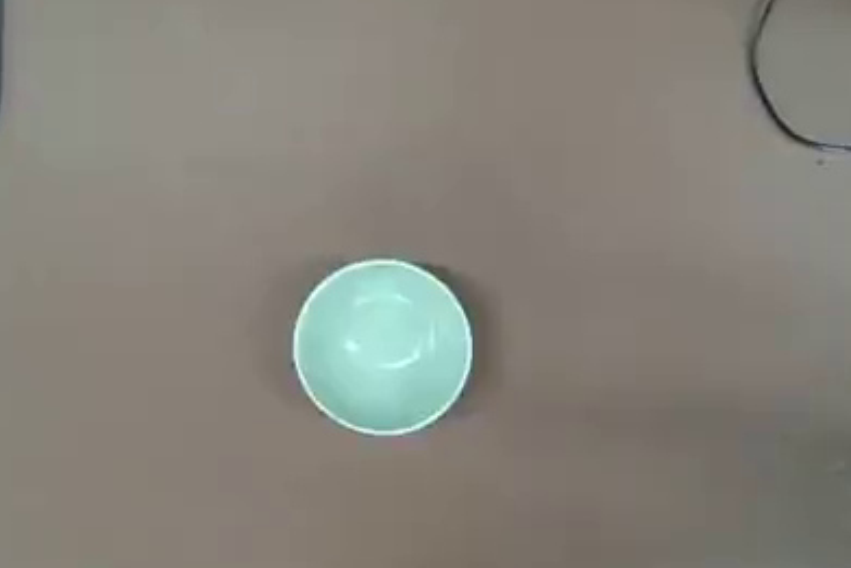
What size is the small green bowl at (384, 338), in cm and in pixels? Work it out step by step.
True size ~ 12.5 cm
Edge pixels: (294, 347), (471, 347)
Size in the image = 471 - 294 = 177 px
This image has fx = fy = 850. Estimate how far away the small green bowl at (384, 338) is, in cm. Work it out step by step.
Depth = focal length * true size / size in the image = 850 * 12.5 / 177 = 60.0 cm
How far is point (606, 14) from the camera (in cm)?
57.6
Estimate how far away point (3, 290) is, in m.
0.64
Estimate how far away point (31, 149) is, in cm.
61.8
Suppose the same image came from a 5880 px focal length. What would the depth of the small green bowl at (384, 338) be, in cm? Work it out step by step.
Depth = focal length * true size / size in the image = 5880 * 12.5 / 177 = 415.3 cm
